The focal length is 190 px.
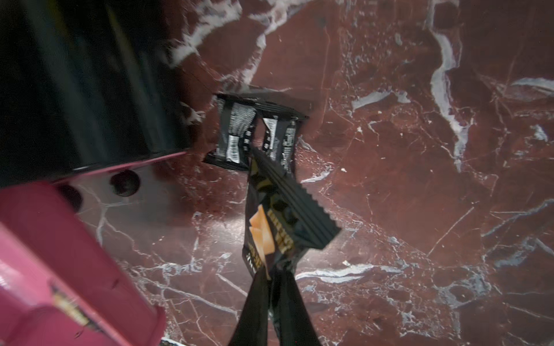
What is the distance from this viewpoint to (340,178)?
0.668ft

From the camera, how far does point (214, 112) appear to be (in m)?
0.22

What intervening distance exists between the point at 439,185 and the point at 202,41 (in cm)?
27.6

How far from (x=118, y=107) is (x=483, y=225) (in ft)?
1.09

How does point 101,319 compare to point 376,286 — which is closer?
point 101,319

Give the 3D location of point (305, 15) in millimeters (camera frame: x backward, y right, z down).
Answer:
(-183, 32, -136)

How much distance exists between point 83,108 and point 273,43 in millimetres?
164

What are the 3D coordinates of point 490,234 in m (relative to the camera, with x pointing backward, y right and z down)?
(-0.182, 0.205, 0.057)

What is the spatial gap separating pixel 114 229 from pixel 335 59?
36.9cm

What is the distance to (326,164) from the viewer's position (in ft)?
0.67

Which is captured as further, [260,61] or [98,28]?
[260,61]

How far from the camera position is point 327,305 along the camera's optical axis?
237 mm

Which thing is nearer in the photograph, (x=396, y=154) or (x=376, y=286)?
(x=396, y=154)

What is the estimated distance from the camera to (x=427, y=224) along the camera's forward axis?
0.632 ft

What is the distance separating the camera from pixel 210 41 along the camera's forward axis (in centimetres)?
20.9

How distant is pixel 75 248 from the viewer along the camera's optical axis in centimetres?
11.9

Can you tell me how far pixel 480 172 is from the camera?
0.17 m
